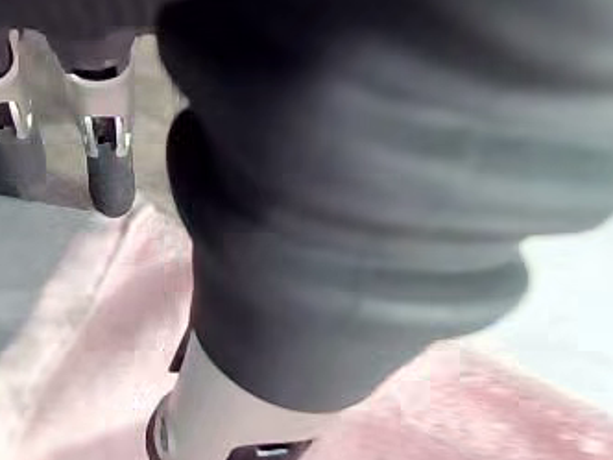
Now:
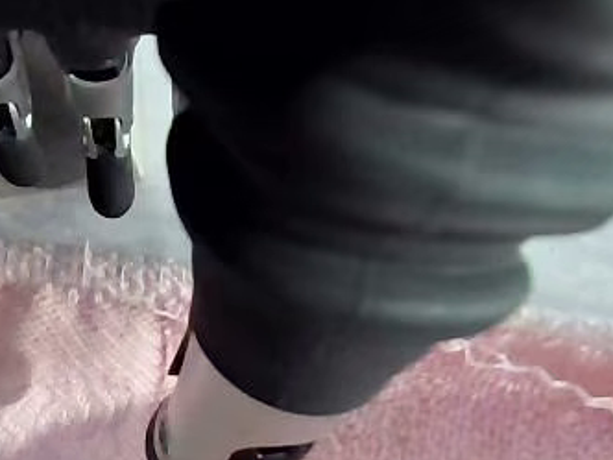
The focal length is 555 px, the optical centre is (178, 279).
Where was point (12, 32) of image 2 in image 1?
on the gripper
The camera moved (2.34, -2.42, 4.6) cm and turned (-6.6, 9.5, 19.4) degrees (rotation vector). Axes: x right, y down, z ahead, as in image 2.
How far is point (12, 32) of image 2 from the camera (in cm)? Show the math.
Match in image 1: it moves with the camera, so can't triangulate
Depth by eye ≈ 9.7 cm
